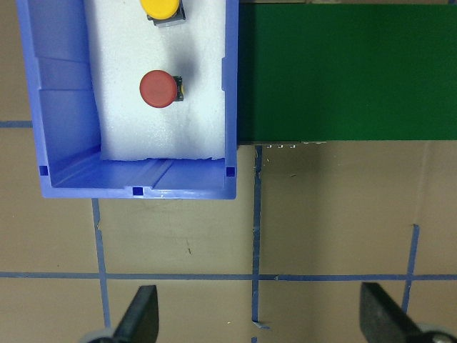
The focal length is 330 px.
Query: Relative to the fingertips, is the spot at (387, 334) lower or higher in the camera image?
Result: The spot at (387, 334) is lower in the camera image.
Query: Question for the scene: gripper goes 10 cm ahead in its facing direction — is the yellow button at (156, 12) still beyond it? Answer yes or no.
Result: Yes
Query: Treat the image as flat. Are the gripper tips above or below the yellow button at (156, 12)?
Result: In the image, the gripper tips are below the yellow button at (156, 12).
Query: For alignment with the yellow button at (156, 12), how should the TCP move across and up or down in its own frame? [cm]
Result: The in-plane displacement from the gripper axis to the yellow button at (156, 12) amounts to 8.7 cm to the left and 19.5 cm up.
